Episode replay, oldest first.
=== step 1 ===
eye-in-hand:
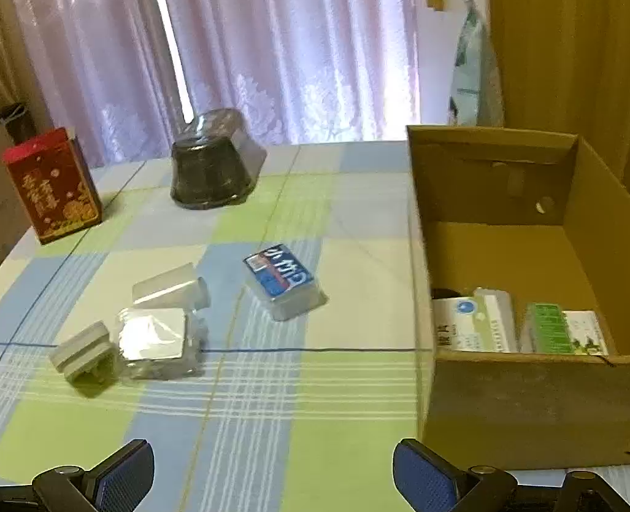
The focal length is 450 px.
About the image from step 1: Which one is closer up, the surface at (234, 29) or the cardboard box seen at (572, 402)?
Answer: the cardboard box seen at (572, 402)
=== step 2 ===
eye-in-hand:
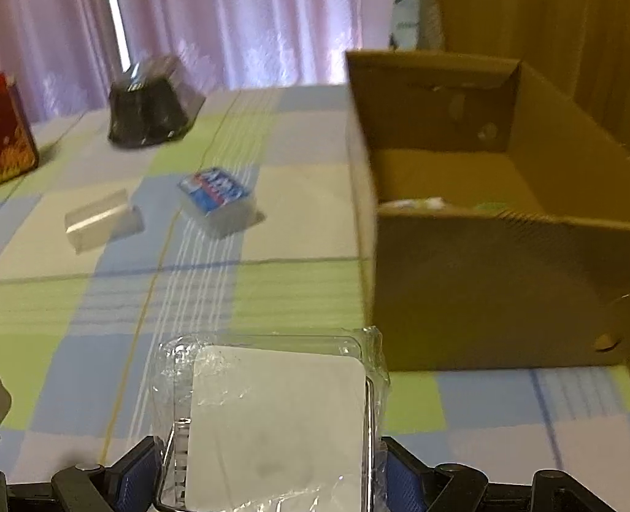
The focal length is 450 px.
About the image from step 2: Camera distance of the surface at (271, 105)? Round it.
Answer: 69 centimetres
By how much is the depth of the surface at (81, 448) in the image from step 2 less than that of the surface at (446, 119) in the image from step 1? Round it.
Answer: 91 centimetres
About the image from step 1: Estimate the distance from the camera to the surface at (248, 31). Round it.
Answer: 144 centimetres
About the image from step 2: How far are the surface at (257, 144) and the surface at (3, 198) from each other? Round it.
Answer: 37 centimetres
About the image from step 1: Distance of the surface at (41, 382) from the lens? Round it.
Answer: 41 centimetres
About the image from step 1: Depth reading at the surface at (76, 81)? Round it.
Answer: 149 centimetres
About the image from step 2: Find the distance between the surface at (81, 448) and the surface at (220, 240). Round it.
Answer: 23 centimetres
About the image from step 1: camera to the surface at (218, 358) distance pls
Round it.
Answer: 42 centimetres
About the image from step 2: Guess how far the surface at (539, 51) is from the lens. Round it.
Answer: 71 centimetres
